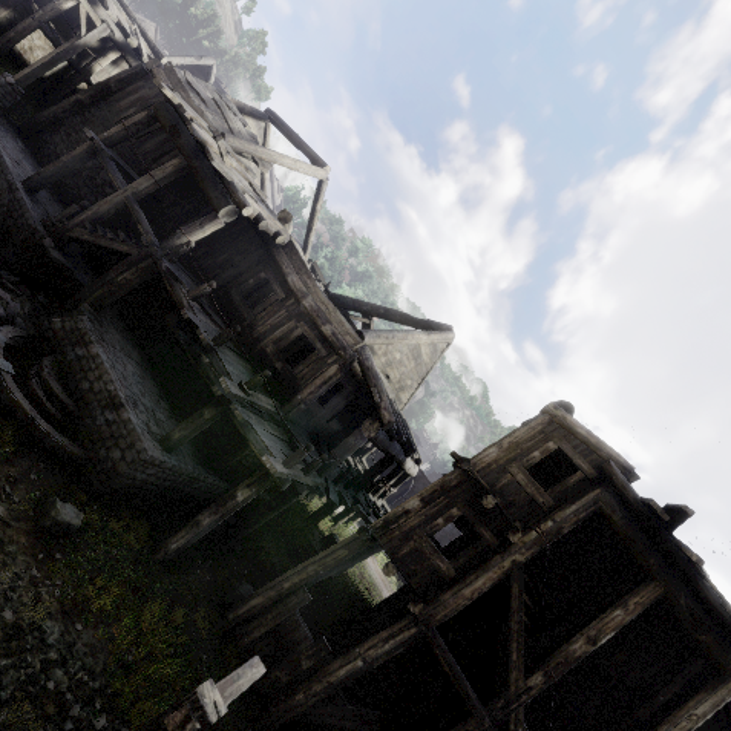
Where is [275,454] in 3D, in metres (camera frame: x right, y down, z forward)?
(-2.07, 2.09, 11.20)

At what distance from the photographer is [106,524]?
33.8ft

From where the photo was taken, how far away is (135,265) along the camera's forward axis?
44.5 ft

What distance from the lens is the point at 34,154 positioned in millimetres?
19110

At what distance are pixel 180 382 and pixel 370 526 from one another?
7384mm

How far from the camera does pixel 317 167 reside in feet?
70.3

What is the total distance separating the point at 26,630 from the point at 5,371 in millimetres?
5275

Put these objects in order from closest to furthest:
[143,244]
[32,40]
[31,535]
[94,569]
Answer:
1. [31,535]
2. [94,569]
3. [143,244]
4. [32,40]

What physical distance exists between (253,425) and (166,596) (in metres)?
4.16

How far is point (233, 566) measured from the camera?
12.9m

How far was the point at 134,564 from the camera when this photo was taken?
33.6 feet

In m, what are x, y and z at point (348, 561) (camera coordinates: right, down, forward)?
(-0.47, 5.55, 13.30)

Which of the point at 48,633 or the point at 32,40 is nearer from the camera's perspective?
the point at 48,633

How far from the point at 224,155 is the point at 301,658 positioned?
1270cm

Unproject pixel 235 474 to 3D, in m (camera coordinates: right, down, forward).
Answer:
(-4.14, 3.54, 15.48)

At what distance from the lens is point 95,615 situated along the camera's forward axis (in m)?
8.71

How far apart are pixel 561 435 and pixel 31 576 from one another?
36.5 ft

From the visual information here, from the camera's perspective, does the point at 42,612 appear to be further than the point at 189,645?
No

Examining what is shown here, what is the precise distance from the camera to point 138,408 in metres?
12.1

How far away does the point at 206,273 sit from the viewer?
15.9 meters

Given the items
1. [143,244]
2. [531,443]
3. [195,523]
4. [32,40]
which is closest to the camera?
[195,523]

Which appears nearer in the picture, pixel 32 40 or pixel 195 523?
pixel 195 523

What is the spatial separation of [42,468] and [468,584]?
9366 millimetres
